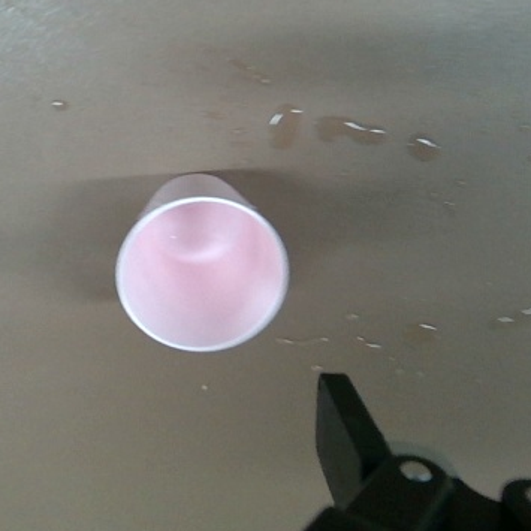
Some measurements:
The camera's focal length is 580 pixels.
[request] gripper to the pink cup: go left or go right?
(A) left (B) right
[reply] (B)
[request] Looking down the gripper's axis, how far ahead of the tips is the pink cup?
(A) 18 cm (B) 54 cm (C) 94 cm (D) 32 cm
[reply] (A)
